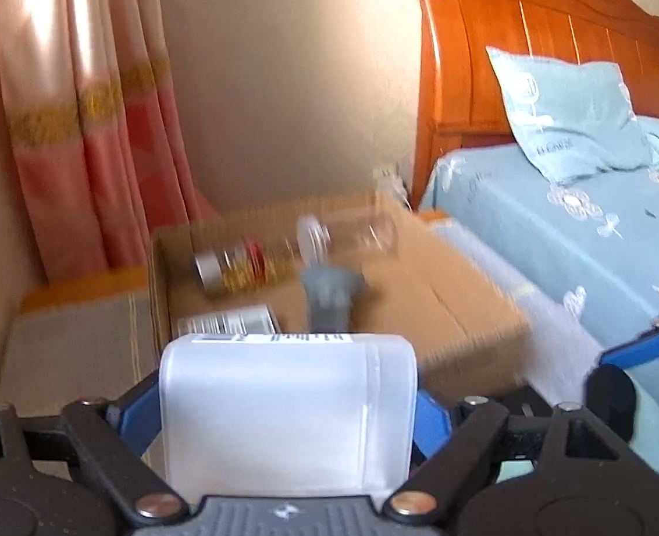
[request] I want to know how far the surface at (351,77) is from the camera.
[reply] 112.9 centimeters
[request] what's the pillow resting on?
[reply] The pillow is on the bed, near the wooden headboard.
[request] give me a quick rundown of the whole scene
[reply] A gripper is holding a translucent white plastic container in a bedroom. Behind it is an open cardboard box with a few items inside, including clear containers and something grey. There's a pink curtain on the left and a bed with light blue bedding and a wooden headboard on the right.
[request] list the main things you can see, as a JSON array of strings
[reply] ["gripper", "translucent white plastic container", "open cardboard box", "clear containers", "grey object", "item with barcode label", "pink curtain", "bed", "light blue pillow", "wooden headboard"]
